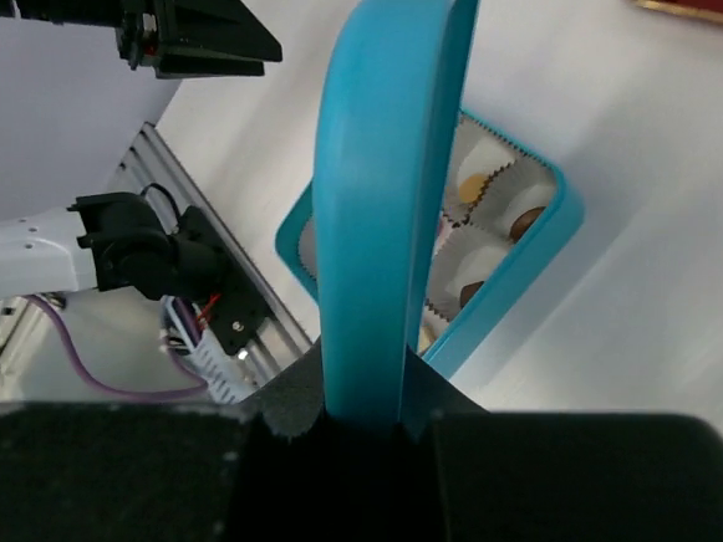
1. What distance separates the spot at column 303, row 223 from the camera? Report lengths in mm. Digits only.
435
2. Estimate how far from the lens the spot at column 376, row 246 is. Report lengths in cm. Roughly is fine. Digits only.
6
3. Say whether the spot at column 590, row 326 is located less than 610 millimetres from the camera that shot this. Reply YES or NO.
YES.
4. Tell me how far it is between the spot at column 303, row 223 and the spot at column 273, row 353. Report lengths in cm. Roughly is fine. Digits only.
14
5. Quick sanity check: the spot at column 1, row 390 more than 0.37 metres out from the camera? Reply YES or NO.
YES.
